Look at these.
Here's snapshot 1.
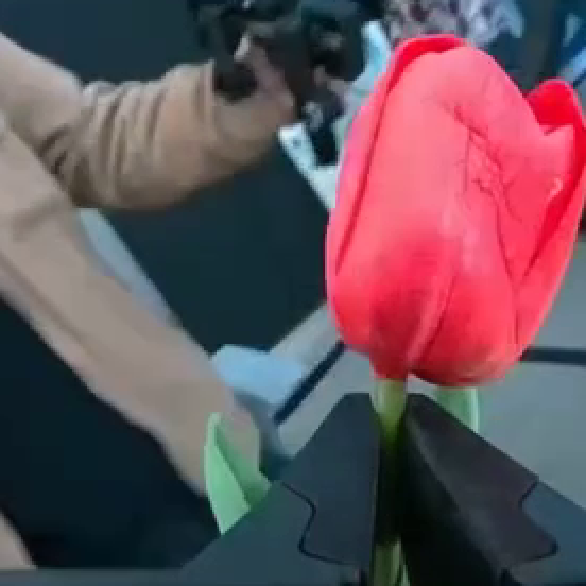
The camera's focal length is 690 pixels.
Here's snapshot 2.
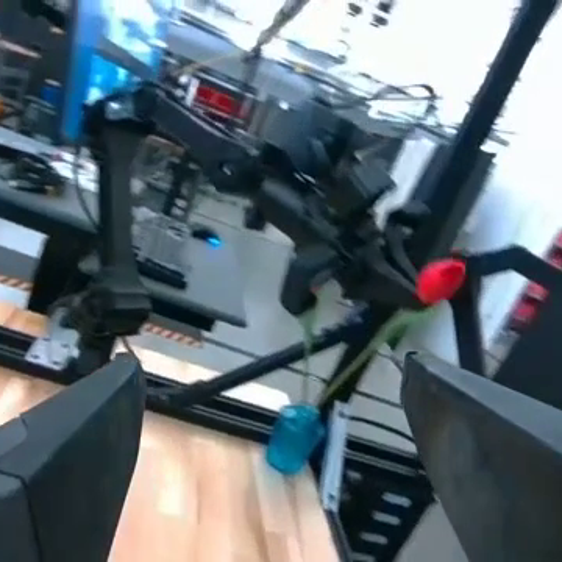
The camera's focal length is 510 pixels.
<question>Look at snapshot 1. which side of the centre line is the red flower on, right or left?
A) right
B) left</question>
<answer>A</answer>
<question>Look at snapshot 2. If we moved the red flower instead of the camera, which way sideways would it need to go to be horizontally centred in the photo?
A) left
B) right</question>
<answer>A</answer>
